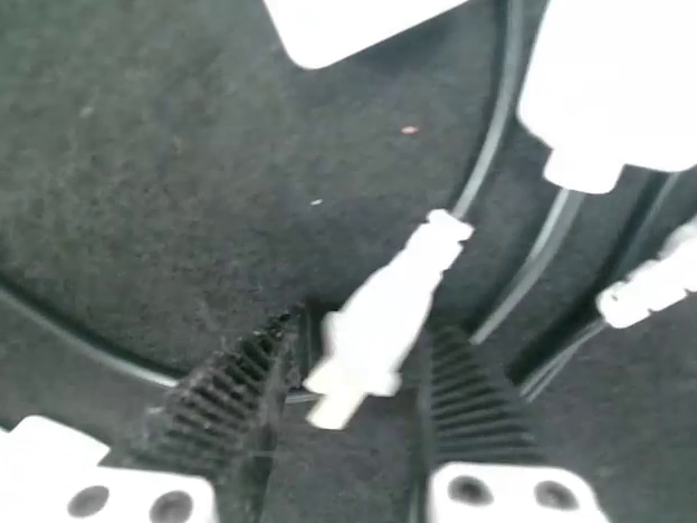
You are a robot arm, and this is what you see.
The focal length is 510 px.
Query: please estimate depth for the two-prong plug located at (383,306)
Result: 4.6 in.
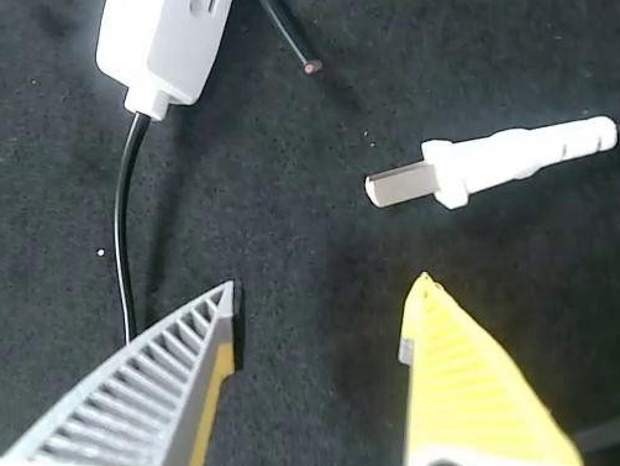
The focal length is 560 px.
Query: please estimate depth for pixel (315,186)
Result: 6.1 in.
